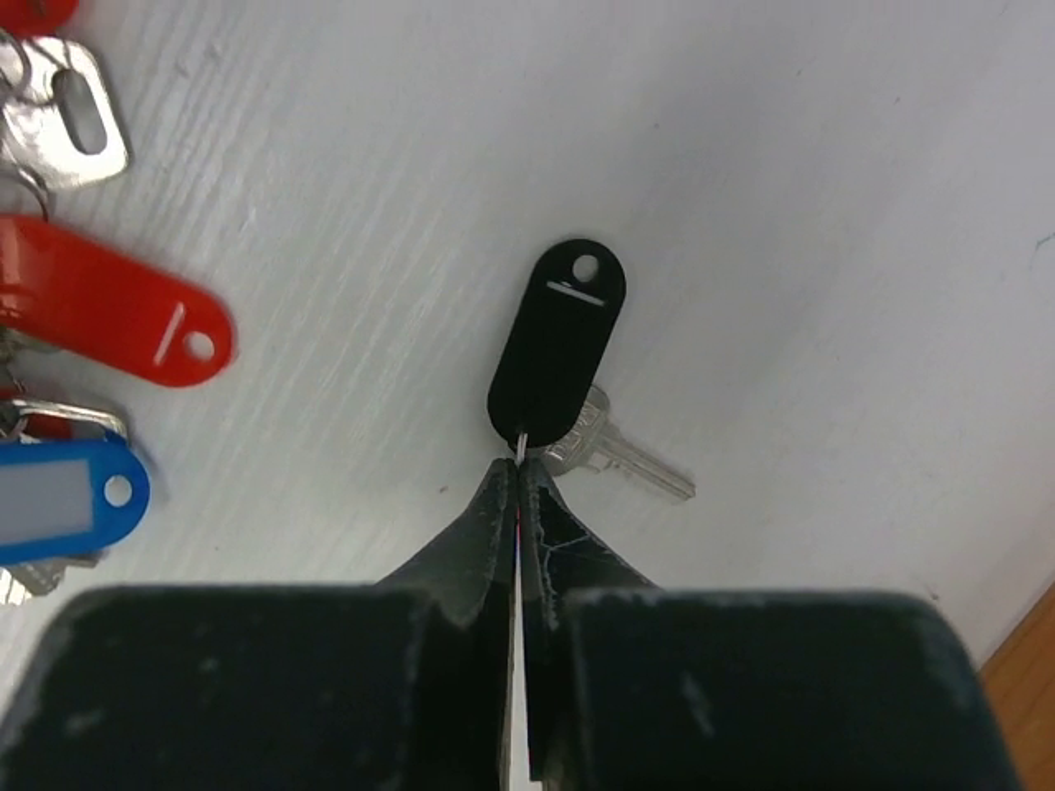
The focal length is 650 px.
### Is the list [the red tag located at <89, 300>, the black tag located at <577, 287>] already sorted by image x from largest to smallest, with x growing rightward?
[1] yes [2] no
[2]

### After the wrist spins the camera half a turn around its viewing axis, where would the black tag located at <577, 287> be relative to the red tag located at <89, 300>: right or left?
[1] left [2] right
[1]

